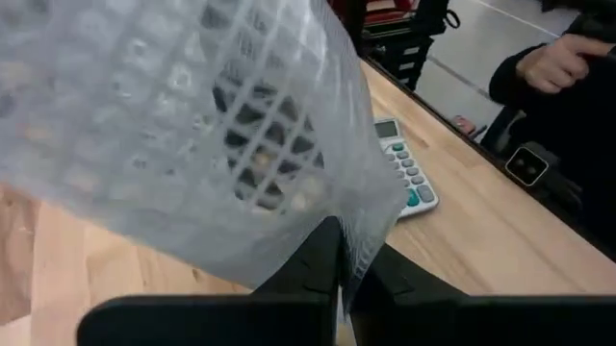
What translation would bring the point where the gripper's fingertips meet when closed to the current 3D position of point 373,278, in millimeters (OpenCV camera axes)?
(3, 3, -43)

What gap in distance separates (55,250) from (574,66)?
2.223 feet

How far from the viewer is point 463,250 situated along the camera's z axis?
36.1 centimetres

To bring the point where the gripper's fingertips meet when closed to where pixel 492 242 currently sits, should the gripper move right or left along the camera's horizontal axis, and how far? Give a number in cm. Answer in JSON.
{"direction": "right", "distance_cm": 20.8}

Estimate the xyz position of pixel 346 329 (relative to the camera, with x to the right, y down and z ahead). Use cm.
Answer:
(3.4, 14.5, 29.2)

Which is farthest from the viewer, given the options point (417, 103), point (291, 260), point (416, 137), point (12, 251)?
point (417, 103)

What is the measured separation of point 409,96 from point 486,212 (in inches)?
10.58

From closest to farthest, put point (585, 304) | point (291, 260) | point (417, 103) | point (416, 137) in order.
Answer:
point (585, 304), point (291, 260), point (416, 137), point (417, 103)

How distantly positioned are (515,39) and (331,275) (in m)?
2.989

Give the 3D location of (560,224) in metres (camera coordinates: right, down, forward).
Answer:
(0.322, 0.063, 0.397)

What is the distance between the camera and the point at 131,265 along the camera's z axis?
1.045 feet

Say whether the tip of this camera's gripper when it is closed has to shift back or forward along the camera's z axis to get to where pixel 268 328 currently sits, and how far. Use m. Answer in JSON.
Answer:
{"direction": "back", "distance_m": 0.075}

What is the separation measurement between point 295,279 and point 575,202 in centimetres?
49.9

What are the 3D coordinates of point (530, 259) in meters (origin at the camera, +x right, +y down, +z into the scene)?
(0.256, 0.097, 0.359)

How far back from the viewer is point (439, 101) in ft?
7.969

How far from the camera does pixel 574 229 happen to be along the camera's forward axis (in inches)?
15.50

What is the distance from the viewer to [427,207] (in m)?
0.382

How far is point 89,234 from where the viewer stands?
1.111ft

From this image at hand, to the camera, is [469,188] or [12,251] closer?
[12,251]

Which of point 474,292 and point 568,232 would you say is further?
point 568,232

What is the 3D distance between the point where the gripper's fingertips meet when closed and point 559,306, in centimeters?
7.7

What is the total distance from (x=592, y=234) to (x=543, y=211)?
0.194ft

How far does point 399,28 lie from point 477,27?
2.416 metres

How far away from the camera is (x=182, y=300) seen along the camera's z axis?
3.4 centimetres

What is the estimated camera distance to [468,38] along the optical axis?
8.844 feet

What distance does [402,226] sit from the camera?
378 mm

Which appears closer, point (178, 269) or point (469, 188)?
point (178, 269)
